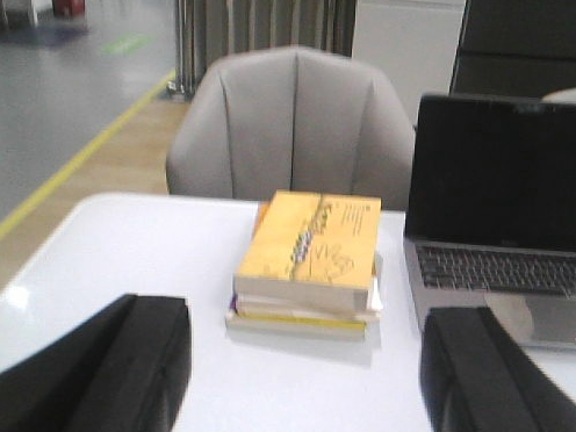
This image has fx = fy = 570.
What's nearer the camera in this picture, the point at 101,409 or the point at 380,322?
the point at 101,409
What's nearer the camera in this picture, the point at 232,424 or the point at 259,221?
the point at 232,424
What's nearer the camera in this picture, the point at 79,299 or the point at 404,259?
the point at 79,299
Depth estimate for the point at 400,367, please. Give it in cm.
58.6 cm
